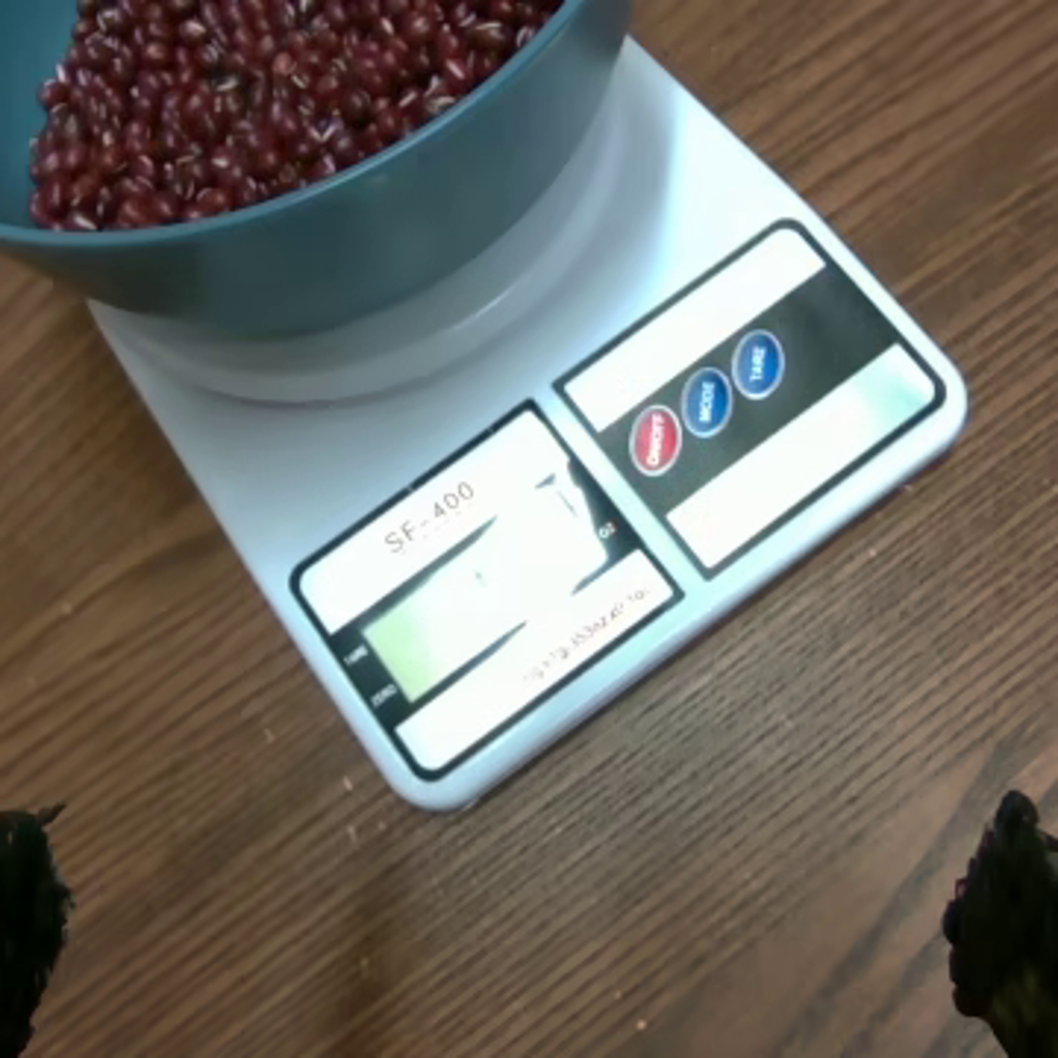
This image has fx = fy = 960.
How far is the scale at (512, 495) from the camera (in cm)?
21.8
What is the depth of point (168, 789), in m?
0.22
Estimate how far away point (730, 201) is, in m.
0.22
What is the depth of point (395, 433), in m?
0.22
